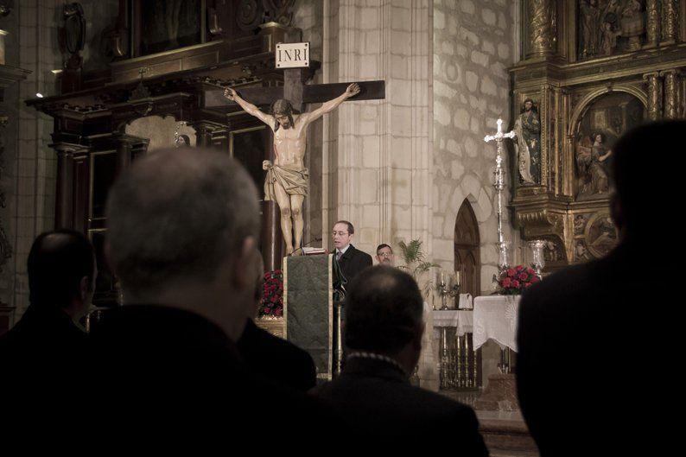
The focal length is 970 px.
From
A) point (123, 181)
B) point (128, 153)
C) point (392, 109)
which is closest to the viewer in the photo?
point (123, 181)

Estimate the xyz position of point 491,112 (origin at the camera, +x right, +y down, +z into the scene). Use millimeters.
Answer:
(2362, -1845, 15539)

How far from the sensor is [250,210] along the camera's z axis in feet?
4.95

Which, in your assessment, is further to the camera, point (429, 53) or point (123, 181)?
point (429, 53)

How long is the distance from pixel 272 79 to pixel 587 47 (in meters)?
4.92

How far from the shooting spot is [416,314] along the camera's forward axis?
7.81 feet

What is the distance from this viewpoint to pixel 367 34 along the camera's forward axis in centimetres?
1356

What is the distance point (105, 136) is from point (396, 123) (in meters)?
6.16

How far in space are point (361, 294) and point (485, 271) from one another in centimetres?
1321

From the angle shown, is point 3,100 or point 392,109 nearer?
point 392,109

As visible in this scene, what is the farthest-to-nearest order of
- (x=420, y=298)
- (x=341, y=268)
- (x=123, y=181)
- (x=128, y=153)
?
1. (x=128, y=153)
2. (x=341, y=268)
3. (x=420, y=298)
4. (x=123, y=181)

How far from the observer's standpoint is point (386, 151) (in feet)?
43.8

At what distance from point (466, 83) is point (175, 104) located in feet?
15.0

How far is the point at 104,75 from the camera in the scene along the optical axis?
17.2 meters

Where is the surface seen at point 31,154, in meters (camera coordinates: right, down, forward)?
(-5.75, -1.37, 18.00)

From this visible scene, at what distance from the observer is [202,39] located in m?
16.0

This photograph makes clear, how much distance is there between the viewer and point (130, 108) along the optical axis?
1605 cm

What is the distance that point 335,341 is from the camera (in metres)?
10.3

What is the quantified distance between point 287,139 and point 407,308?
942 cm

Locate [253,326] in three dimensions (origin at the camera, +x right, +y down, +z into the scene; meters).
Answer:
(-0.28, 0.31, 3.05)

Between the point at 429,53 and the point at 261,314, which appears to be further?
the point at 429,53

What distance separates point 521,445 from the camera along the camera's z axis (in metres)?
5.34

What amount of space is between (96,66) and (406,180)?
740 cm
